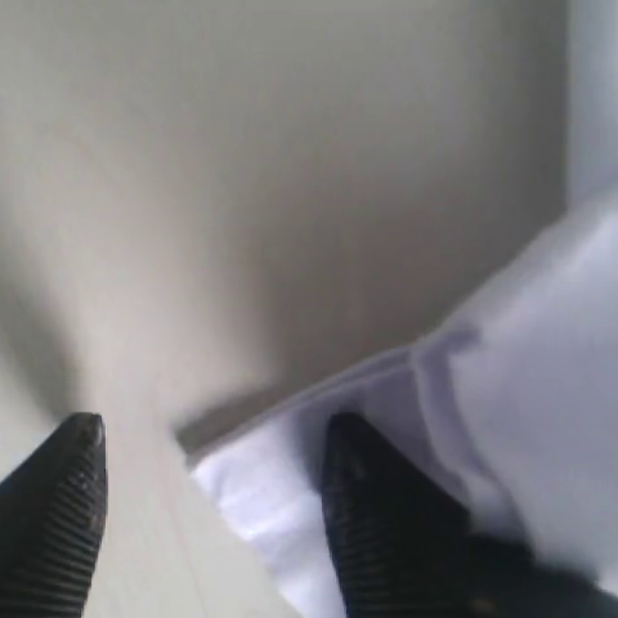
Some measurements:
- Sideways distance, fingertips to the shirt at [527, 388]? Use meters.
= right by 0.06
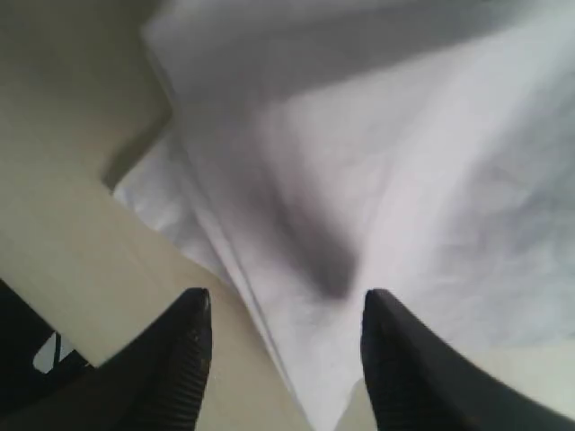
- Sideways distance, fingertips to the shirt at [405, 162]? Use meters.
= right by 0.04
